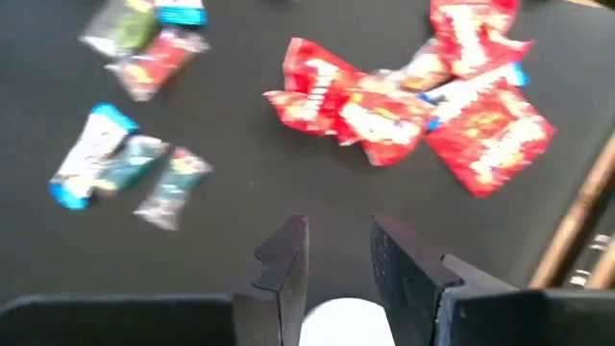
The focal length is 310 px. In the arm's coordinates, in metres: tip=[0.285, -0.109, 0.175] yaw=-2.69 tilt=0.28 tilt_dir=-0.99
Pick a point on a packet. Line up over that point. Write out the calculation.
Packet: pixel (110, 125)
Going straight down, the gripper lands at: (332, 177)
Offset right in the picture ≈ -0.200 m
Offset up in the picture ≈ 0.047 m
Picture right, in the arm's axes = (cos(yaw), sin(yaw)) = (cos(-2.69), sin(-2.69)) = (-0.900, -0.436)
Picture up, in the arm's axes = (-sin(yaw), cos(yaw)) = (0.436, -0.900)
Move = offset right × picture right + offset up × picture up = -0.200 × (-0.900, -0.436) + 0.047 × (0.436, -0.900) = (0.200, 0.045) m
Target = tip + move = (0.285, -0.109) + (0.200, 0.045) = (0.485, -0.064) m
Distance to move = √(0.200² + 0.045²) = 0.205 m
Lined up to begin with (within 0.02 m)? 0.205 ≥ 0.02, so no
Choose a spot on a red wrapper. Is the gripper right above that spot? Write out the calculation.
Red wrapper: pixel (379, 116)
Going straight down, the gripper lands at: (332, 177)
Offset right in the picture ≈ 0.040 m
Offset up in the picture ≈ 0.054 m
Picture right, in the arm's axes = (cos(yaw), sin(yaw)) = (cos(-2.69), sin(-2.69)) = (-0.900, -0.436)
Picture up, in the arm's axes = (-sin(yaw), cos(yaw)) = (0.436, -0.900)
Move = offset right × picture right + offset up × picture up = 0.040 × (-0.900, -0.436) + 0.054 × (0.436, -0.900) = (-0.012, -0.066) m
Target = tip + move = (0.285, -0.109) + (-0.012, -0.066) = (0.273, -0.175) m
Distance to move = √((-0.012)² + (-0.066)²) = 0.067 m
Lined up (within 0.02 m)? 0.067 ≥ 0.02, so no
